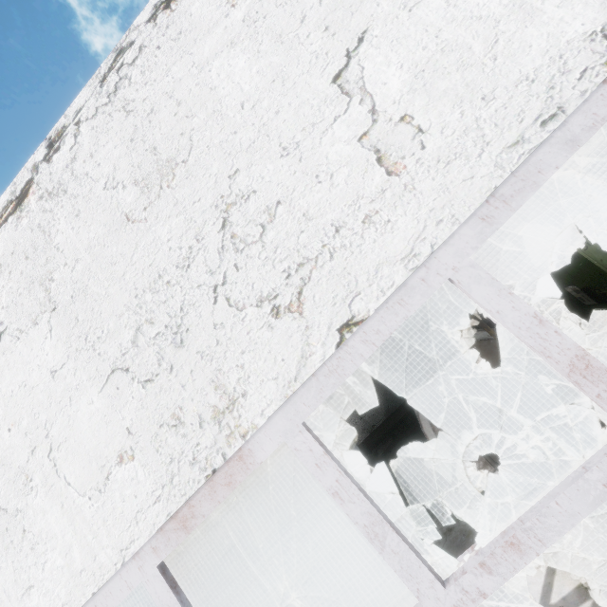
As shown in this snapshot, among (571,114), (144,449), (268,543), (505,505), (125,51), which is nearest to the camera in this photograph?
(571,114)

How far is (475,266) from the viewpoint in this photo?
1599mm

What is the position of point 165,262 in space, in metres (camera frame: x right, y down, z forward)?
(-0.93, -0.28, 2.04)

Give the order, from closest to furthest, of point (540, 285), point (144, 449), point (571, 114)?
1. point (571, 114)
2. point (144, 449)
3. point (540, 285)

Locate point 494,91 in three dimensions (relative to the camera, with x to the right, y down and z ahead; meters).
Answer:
(1.02, -1.13, 1.62)

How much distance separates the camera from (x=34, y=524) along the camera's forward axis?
2.11 m

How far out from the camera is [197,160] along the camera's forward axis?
2047mm

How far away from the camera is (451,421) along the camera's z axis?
6922 millimetres

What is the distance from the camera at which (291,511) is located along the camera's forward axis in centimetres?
912

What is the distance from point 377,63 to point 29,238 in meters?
2.79

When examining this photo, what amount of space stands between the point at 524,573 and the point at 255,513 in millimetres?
7026

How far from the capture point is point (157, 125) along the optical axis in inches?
85.0

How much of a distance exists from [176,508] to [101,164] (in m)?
2.44

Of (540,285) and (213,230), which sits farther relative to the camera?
(540,285)

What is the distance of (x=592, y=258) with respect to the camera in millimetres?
8266

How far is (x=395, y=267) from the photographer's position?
65.5 inches

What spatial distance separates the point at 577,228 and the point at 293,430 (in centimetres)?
1230

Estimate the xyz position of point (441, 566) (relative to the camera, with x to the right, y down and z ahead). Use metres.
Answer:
(3.41, 6.50, 7.49)

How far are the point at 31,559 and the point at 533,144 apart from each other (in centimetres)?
402

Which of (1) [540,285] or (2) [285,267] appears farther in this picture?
(1) [540,285]

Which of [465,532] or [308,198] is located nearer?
[308,198]

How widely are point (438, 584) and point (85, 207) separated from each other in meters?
3.21

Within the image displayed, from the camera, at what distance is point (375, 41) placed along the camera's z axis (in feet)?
5.94
